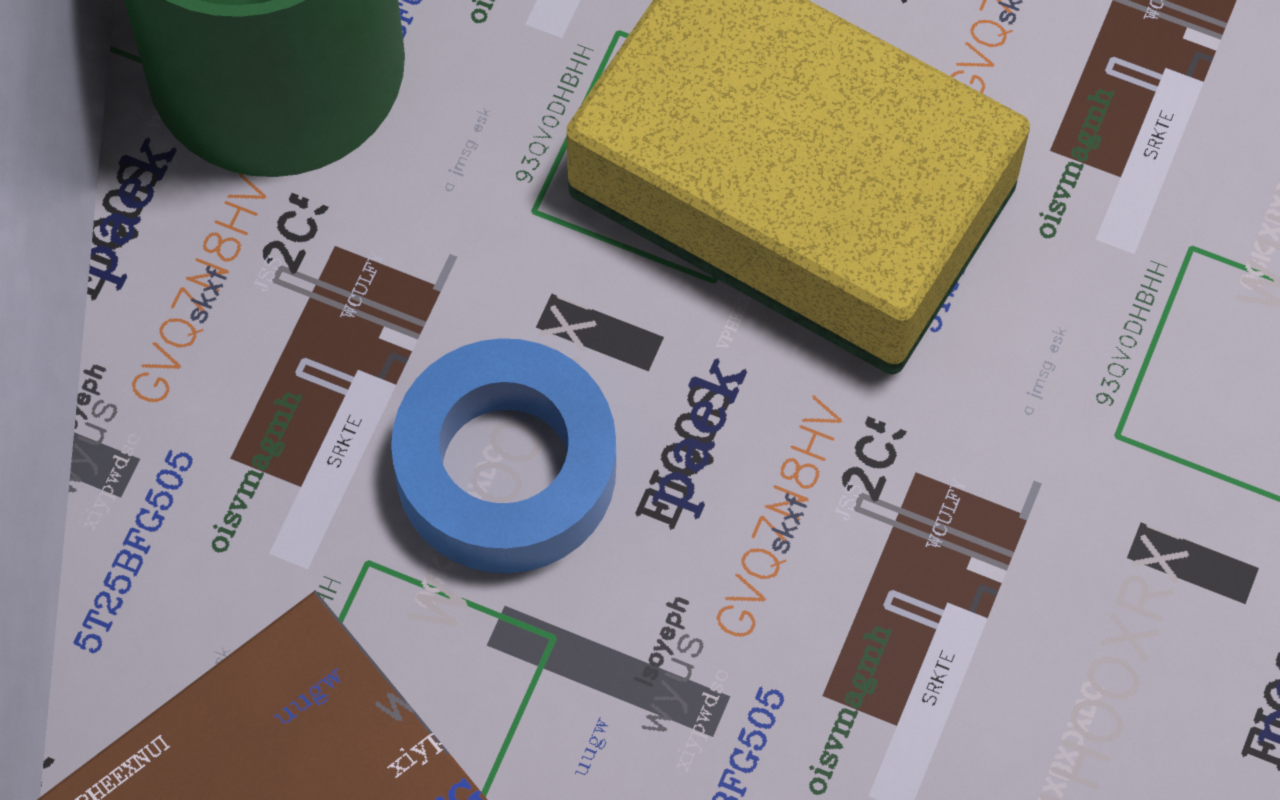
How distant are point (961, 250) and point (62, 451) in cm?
22.9

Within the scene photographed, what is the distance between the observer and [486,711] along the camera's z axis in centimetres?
87.5

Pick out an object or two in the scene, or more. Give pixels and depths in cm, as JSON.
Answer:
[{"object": "sponge", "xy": [798, 164], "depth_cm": 88.6}]

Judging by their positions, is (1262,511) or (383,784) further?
(1262,511)

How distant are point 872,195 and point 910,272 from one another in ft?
0.074

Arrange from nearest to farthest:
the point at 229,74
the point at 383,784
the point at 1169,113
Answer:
1. the point at 383,784
2. the point at 229,74
3. the point at 1169,113

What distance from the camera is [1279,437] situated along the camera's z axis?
2.957ft

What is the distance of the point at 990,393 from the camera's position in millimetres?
906

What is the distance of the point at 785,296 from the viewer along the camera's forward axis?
35.45 inches

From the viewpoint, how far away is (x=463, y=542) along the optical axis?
87.1 cm

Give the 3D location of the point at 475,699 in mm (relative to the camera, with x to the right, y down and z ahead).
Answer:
(-40, 73, 876)

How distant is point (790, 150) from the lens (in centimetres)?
88.8

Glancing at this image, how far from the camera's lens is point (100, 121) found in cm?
92.9

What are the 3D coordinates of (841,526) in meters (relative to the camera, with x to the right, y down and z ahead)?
(0.050, 0.032, 0.892)

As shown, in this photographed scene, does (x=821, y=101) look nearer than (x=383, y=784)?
No

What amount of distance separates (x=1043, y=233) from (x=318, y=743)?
321 millimetres

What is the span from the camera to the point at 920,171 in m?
0.886

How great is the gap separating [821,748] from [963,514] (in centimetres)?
7.1
